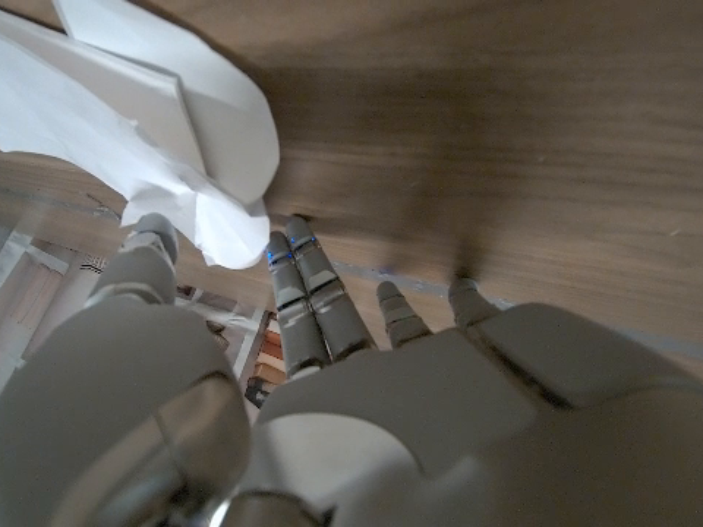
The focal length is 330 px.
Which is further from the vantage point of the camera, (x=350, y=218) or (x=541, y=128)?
(x=350, y=218)

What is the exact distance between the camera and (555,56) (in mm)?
83

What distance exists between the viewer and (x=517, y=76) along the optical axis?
0.292 feet

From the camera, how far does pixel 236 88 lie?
4.28 inches

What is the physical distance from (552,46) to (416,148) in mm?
44

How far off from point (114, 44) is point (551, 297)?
223 millimetres

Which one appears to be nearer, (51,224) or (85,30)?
(85,30)

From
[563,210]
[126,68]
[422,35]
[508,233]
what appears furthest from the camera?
[508,233]

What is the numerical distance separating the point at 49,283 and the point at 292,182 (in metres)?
0.850

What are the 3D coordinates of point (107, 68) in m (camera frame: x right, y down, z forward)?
(-0.088, -0.065, 0.106)

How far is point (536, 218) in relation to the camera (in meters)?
0.136

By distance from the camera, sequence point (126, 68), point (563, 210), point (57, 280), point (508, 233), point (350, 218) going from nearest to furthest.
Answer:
point (126, 68)
point (563, 210)
point (508, 233)
point (350, 218)
point (57, 280)

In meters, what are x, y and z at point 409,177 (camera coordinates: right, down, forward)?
(0.021, -0.031, 0.133)

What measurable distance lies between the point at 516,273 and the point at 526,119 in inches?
3.70

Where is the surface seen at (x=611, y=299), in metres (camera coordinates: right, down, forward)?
(0.120, 0.016, 0.175)

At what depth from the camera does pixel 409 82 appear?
0.097 m

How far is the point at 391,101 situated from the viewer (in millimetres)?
104

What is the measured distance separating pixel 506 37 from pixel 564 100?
0.023m

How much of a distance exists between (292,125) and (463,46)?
6.2 centimetres

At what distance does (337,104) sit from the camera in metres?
0.110

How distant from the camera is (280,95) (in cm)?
11.2

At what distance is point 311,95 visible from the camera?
4.29 inches
